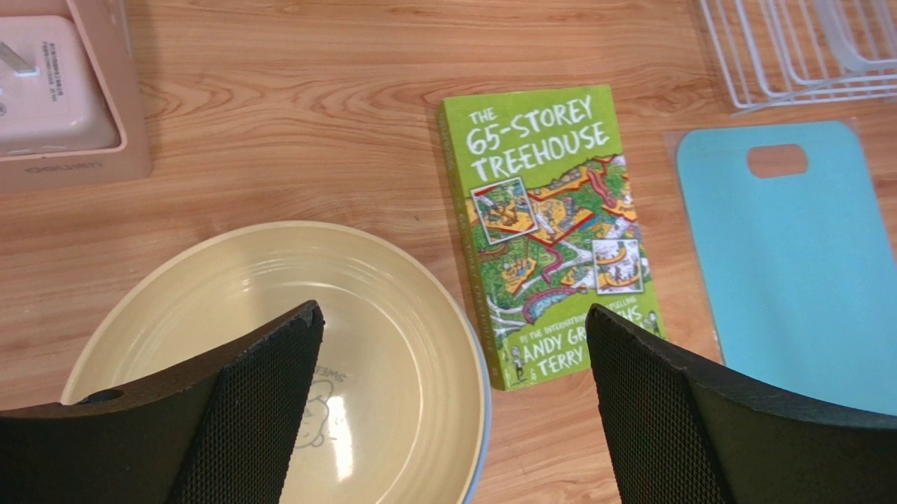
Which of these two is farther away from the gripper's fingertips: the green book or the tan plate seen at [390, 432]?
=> The green book.
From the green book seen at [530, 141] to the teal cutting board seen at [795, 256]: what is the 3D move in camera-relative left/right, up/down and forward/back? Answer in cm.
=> 26.3 cm to the right, then 8.1 cm down, then 10.1 cm forward.
